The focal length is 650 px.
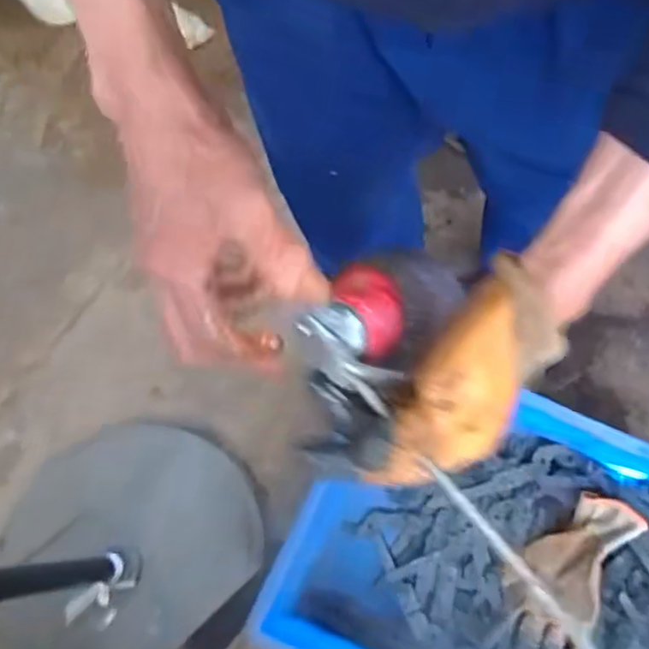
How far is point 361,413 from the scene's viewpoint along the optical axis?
0.360 metres

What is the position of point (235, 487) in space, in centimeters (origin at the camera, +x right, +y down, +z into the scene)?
(-14.0, 27.7, 115.2)

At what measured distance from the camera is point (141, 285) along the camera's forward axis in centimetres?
129.7

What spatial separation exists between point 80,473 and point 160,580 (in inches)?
9.32

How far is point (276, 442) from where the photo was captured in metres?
1.190

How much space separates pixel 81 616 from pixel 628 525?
858 millimetres

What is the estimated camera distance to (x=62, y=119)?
1.415m

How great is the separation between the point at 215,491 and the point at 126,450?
0.570 feet

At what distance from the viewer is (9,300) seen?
4.456ft

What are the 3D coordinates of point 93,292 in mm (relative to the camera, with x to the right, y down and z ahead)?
(-428, -65, 1329)

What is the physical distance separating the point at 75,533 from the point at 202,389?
29.9 centimetres

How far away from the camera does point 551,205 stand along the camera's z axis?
61.4 cm

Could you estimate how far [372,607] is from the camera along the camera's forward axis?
0.784 meters

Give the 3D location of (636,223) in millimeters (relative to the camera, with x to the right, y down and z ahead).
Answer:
(164, -53, 315)

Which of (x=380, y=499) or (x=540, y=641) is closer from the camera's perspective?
(x=540, y=641)

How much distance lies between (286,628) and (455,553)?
0.726 feet

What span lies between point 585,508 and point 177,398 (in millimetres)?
759

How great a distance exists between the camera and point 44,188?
1396mm

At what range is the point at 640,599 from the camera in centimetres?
71.4
